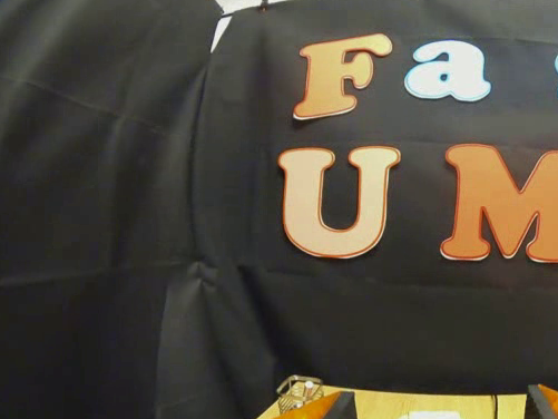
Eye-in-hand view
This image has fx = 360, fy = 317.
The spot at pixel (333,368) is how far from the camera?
821 mm
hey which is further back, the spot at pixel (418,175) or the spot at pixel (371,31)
the spot at pixel (371,31)
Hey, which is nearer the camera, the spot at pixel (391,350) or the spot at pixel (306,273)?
the spot at pixel (391,350)
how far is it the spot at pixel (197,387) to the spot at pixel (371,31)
1233 mm
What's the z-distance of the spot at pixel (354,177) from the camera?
867 mm
